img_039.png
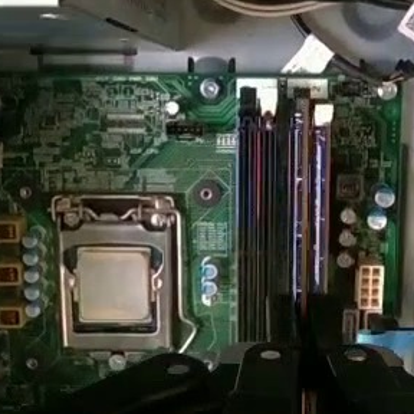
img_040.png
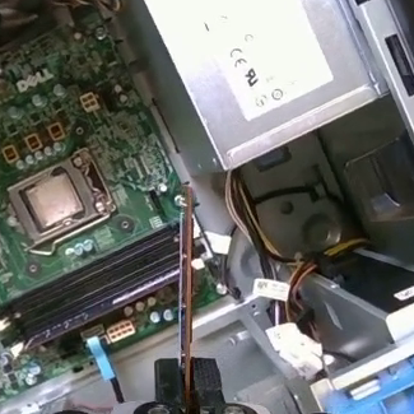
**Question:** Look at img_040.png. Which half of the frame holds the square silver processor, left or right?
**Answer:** left

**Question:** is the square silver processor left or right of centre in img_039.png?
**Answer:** left

